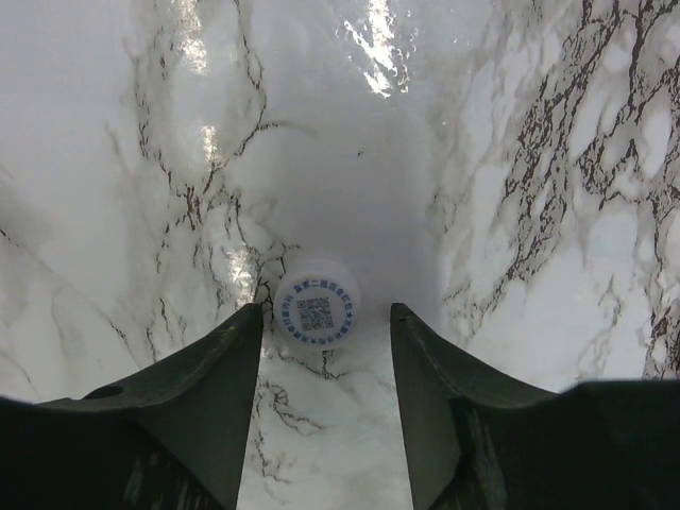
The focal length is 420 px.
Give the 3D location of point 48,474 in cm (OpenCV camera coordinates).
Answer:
(-3.3, 2.4, 4.6)

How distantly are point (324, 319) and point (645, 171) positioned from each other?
117 mm

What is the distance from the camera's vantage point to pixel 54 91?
13.3 centimetres

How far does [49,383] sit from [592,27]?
231 millimetres

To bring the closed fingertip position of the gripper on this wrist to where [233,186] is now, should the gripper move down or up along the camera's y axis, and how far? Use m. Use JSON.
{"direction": "up", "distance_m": 0.043}

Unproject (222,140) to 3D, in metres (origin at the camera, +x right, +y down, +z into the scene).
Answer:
(-0.039, -0.038, 0.136)

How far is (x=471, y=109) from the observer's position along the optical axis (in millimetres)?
131

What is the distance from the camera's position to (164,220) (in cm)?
14.5

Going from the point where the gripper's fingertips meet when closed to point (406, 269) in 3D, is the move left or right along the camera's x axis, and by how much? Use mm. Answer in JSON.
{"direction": "right", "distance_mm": 28}

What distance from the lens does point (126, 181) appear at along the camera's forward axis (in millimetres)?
141

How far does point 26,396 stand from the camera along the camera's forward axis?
6.60 inches

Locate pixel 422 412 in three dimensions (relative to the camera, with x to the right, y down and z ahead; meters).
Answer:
(0.016, 0.032, 0.084)

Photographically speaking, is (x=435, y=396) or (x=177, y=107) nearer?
(x=435, y=396)

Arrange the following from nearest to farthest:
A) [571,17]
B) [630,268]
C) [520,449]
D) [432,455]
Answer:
1. [520,449]
2. [432,455]
3. [571,17]
4. [630,268]

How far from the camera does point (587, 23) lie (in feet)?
0.405

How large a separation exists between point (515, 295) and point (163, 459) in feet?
0.410

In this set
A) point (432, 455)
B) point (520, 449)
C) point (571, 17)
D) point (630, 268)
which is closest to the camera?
point (520, 449)

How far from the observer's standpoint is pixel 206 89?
0.132 meters

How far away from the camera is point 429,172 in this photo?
0.451ft

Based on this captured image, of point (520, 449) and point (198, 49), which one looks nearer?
point (520, 449)

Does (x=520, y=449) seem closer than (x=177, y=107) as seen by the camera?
Yes

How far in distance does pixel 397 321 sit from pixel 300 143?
0.065 metres

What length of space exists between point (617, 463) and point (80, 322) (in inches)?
6.89

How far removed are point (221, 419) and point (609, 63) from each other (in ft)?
0.490

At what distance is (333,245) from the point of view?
146 millimetres

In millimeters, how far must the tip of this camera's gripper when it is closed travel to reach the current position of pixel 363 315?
14

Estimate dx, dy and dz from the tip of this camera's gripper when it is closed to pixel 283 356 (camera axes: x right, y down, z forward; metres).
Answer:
(-0.017, 0.018, 0.010)
